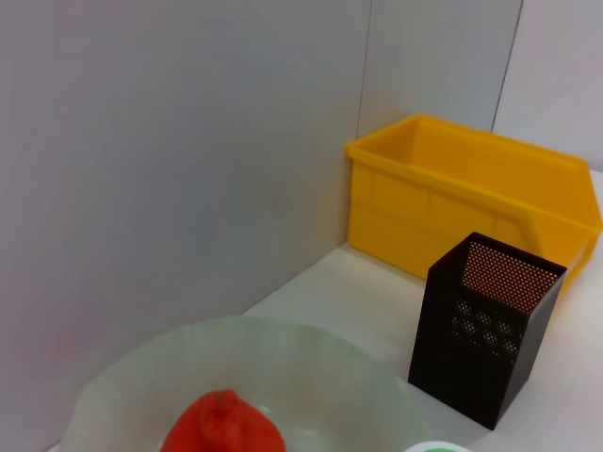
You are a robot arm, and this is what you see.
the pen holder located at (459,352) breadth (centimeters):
9.2
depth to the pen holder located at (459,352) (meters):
0.410
